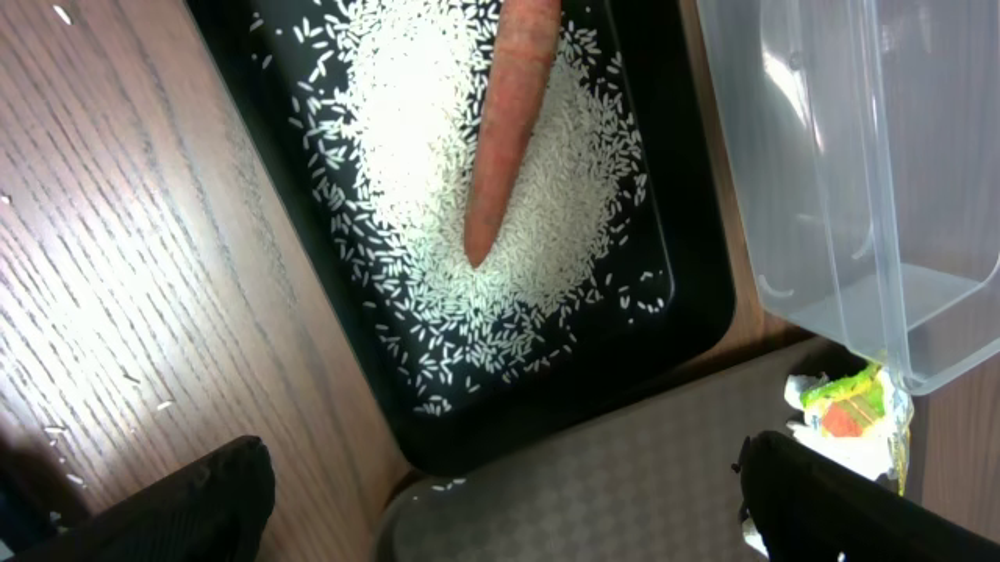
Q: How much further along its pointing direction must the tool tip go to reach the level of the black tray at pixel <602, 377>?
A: Estimated 6.5 inches.
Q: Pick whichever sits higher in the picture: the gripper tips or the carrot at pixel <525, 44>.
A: The carrot at pixel <525, 44> is higher in the picture.
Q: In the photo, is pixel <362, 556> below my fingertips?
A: Yes.
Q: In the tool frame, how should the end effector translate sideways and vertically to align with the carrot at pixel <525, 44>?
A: It's 0.4 inches right and 2.7 inches up.
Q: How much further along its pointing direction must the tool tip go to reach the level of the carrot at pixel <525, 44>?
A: Estimated 6.6 inches.
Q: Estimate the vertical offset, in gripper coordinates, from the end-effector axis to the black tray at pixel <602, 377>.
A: Move the gripper 4.0 inches down.
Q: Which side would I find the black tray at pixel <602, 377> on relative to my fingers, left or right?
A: From what I can see, right.
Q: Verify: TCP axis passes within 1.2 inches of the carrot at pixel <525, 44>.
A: no
